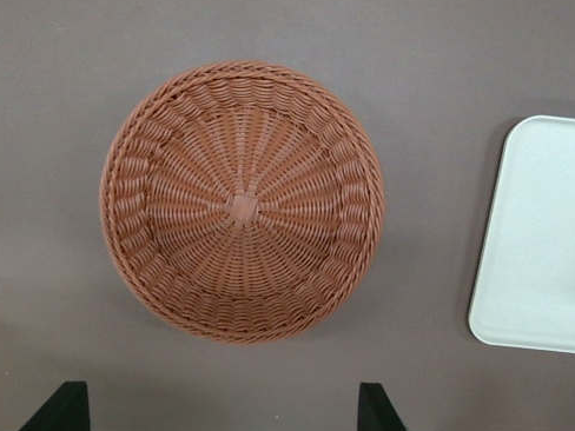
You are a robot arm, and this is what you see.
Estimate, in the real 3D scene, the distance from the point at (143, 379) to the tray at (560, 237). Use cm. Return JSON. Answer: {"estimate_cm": 52.8}
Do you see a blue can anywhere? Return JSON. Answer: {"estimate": false}
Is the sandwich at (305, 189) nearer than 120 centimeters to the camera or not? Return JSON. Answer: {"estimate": null}
